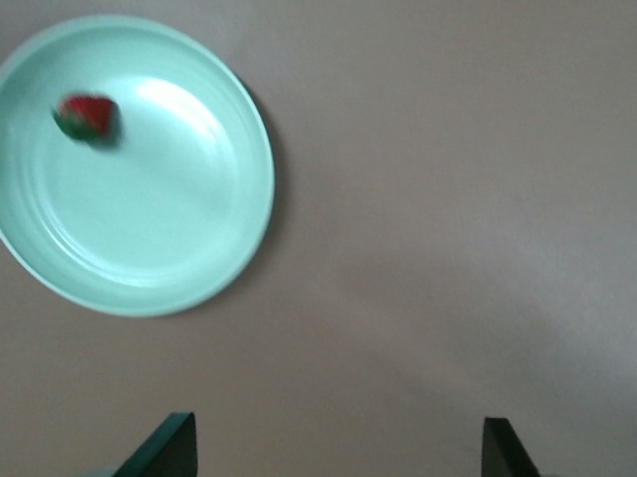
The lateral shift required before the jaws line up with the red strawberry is 7 in left.
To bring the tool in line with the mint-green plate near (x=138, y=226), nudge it left.
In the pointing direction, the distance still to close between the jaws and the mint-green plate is 8 in.
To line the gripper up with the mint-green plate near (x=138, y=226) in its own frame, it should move 6 in left and 3 in up.
